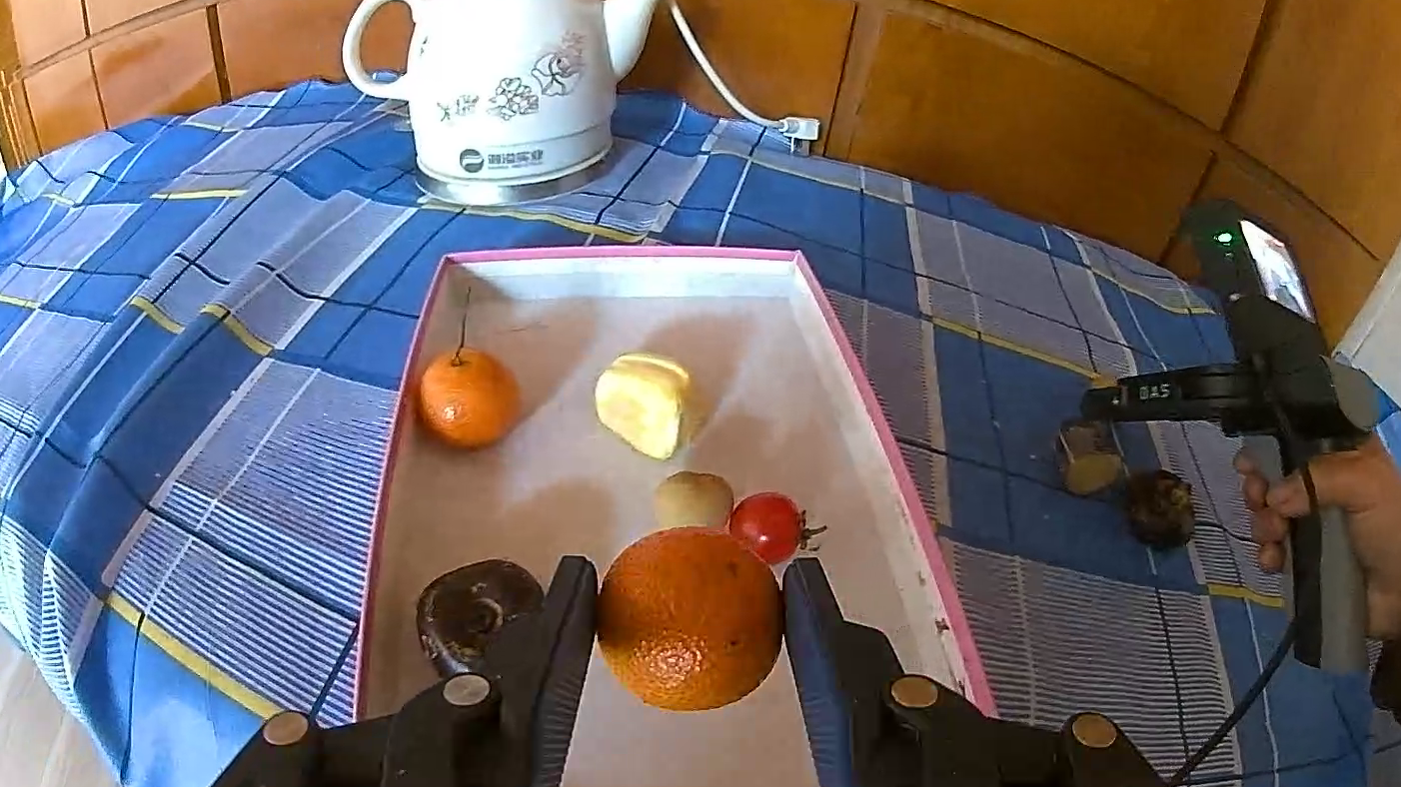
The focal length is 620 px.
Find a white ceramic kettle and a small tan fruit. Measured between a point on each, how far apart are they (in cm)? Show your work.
White ceramic kettle: at (518, 66), depth ~ 32.6 cm
Small tan fruit: at (695, 500), depth ~ 21.1 cm
Difference in the image plane ~ 26.6 cm
Depth difference = 32.6 - 21.1 = 11.5 cm
Distance = sqrt(difference in the image plane**2 + depth difference**2) = sqrt(26.6**2 + 11.5**2) = 29.0 cm
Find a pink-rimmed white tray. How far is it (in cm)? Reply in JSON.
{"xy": [825, 431], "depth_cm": 27.0}
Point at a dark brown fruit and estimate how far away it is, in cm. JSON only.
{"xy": [473, 612], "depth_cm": 17.1}
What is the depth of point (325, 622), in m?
0.18
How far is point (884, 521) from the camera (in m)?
0.23
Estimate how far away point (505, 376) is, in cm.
23.8
